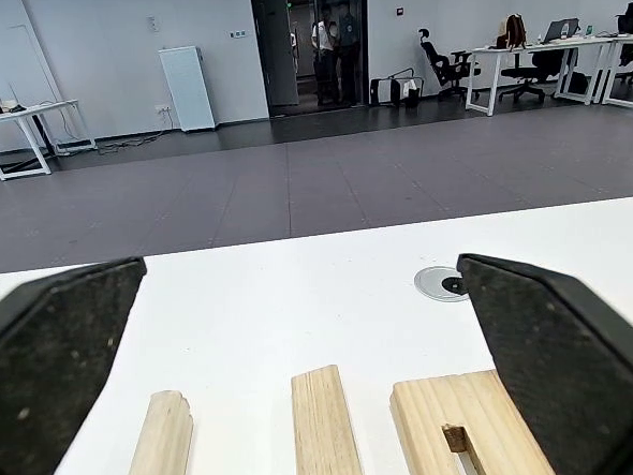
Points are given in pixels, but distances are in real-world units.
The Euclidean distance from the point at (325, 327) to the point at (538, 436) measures twenty-six centimetres.
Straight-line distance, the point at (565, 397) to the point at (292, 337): twenty-seven centimetres.
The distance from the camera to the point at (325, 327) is thirty-one centimetres.
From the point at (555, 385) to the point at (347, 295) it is thirty centimetres.
